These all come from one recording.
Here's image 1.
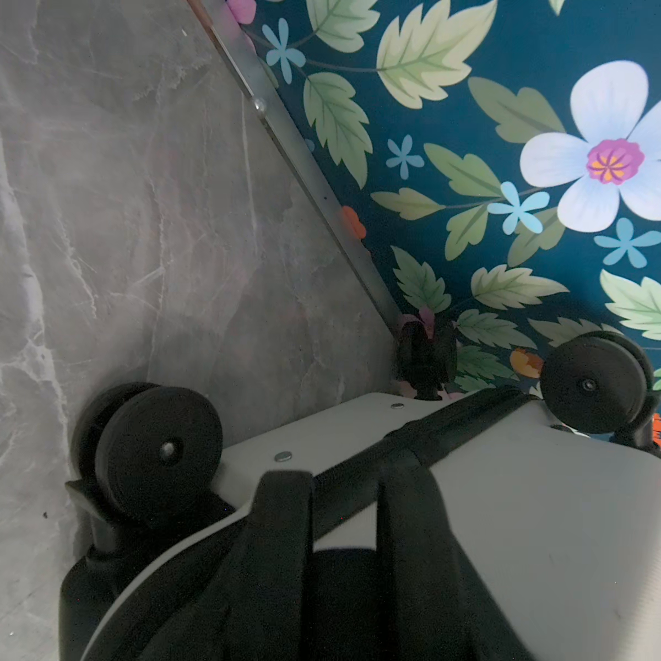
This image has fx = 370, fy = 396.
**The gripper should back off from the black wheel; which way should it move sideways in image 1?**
right

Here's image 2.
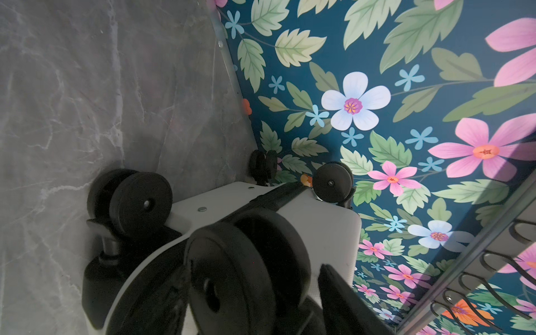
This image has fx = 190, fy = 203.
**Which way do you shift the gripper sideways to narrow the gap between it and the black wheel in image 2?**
left

